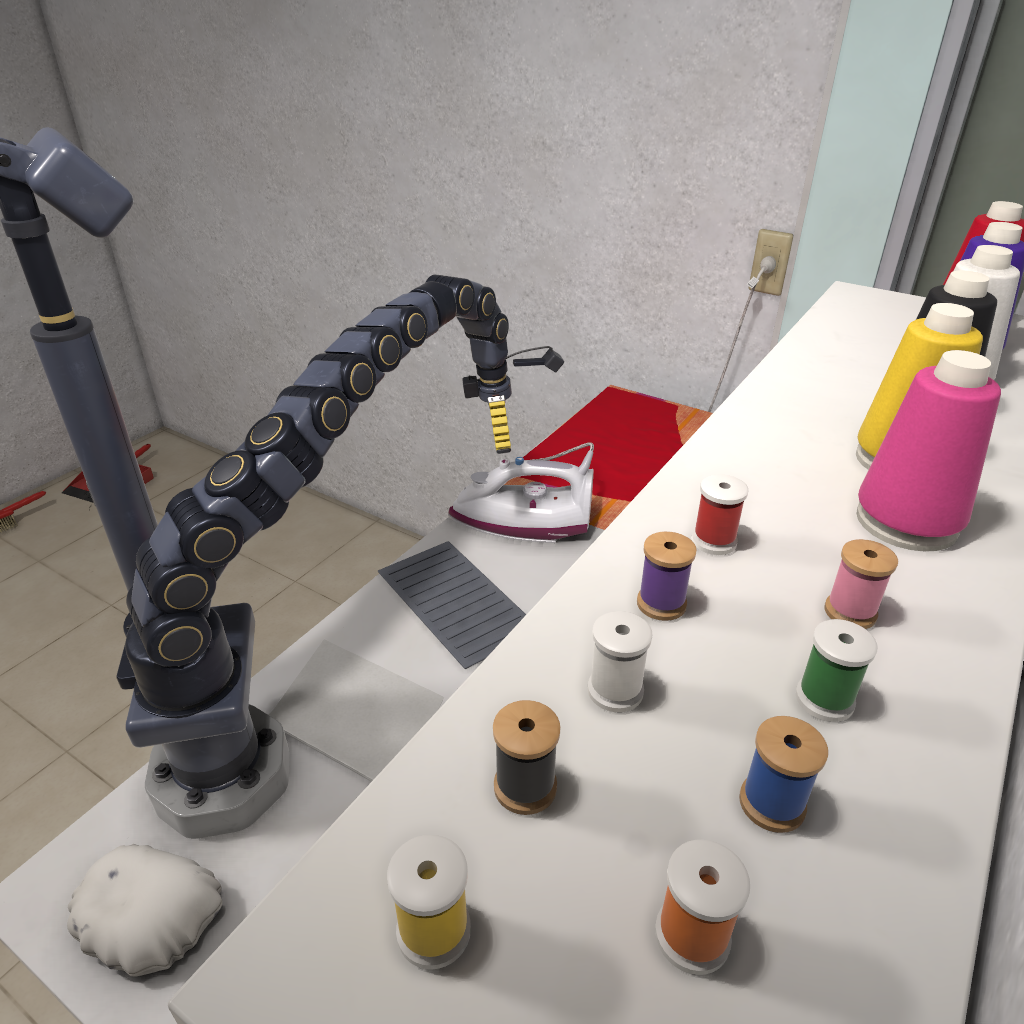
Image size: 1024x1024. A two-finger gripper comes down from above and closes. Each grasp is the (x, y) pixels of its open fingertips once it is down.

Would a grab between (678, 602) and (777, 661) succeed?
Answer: No

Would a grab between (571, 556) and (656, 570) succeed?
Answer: No

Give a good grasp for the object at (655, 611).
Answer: [[619, 581], [709, 596]]

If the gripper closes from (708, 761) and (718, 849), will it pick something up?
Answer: No

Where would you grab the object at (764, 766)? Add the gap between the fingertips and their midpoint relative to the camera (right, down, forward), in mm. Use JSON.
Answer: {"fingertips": [[719, 764], [837, 814]], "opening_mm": 50, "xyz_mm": [113, 118, 332]}

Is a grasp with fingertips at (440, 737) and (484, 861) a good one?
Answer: No

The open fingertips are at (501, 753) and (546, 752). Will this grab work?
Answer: No

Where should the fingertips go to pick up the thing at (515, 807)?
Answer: [[468, 769], [581, 773]]

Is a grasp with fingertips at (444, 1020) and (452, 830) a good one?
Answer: Yes

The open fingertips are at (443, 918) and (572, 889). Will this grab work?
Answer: No

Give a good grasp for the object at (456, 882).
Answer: [[363, 929], [497, 903]]

